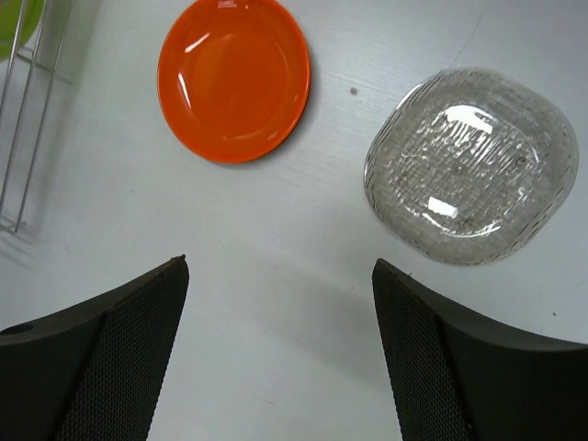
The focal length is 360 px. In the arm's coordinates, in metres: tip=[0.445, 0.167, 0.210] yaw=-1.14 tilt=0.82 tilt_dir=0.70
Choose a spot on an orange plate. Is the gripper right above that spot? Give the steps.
Orange plate: pixel (233, 73)
Spot straight below the gripper: (345, 222)
Error right in the picture ≈ -0.108 m
Error up in the picture ≈ 0.142 m
Picture right, in the arm's axes = (cos(yaw), sin(yaw)) = (cos(-1.14), sin(-1.14)) = (0.418, -0.909)
Picture up, in the arm's axes = (-sin(yaw), cos(yaw)) = (0.909, 0.418)
Move = error right × picture right + error up × picture up = -0.108 × (0.418, -0.909) + 0.142 × (0.909, 0.418) = (0.084, 0.158) m
New position = tip + move = (0.445, 0.167) + (0.084, 0.158) = (0.529, 0.325) m
Distance to move = √(0.084² + 0.158²) = 0.179 m
Lined up (within 0.02 m)? 0.179 ≥ 0.02, so no
